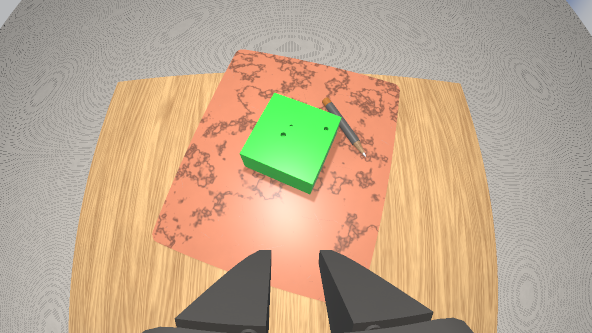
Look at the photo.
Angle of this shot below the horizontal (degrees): 68
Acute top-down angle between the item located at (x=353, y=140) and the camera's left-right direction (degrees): 61
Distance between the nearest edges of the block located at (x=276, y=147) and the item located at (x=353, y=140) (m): 0.009
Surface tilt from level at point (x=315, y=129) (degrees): 0
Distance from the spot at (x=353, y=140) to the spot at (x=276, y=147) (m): 0.152
